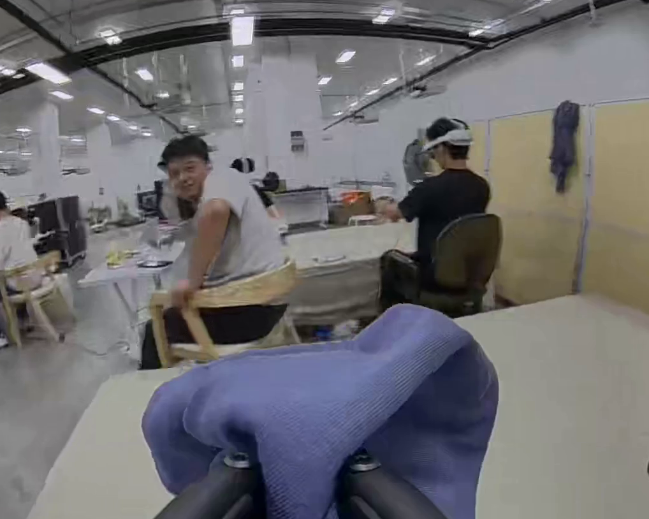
1. Give me the depth of the spot at pixel [38, 204]. (in meters) Just the number.
4.84
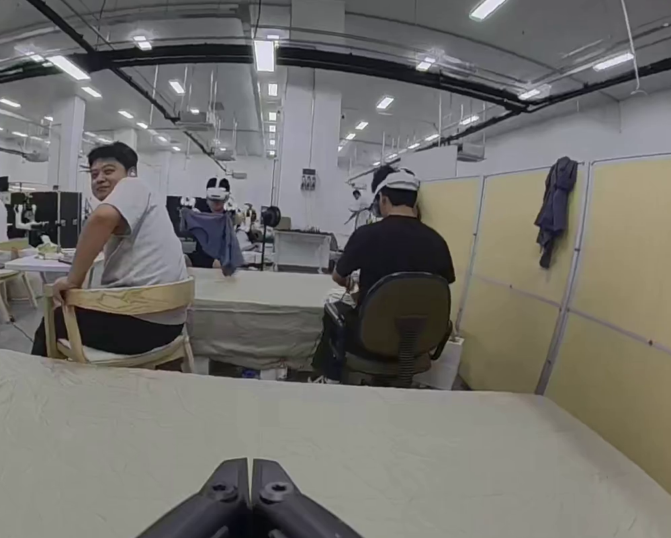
2. Give me the depth of the spot at pixel [50, 97]. (in meters) Just the number.
6.20
